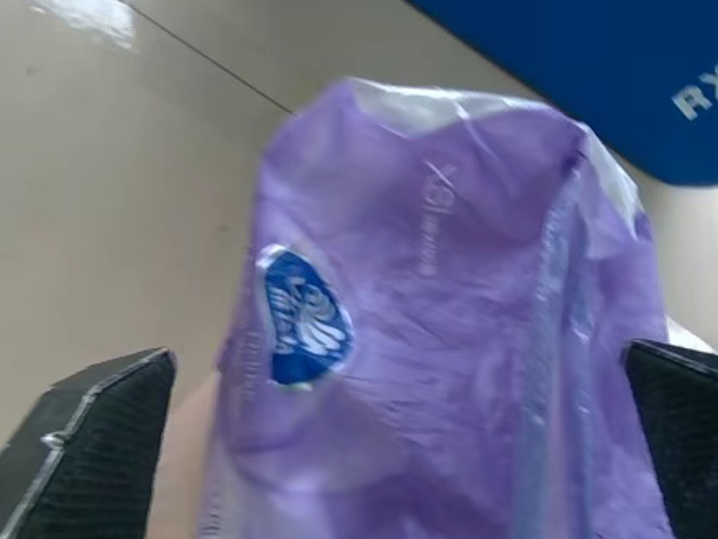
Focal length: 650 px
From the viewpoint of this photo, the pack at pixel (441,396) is 115 mm away.
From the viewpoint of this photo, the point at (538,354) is 108 mm away.
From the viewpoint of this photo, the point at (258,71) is 298 mm away.
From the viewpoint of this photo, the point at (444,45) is 362 mm away.
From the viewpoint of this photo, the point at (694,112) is 364 mm away.
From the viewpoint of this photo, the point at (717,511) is 79 mm away.
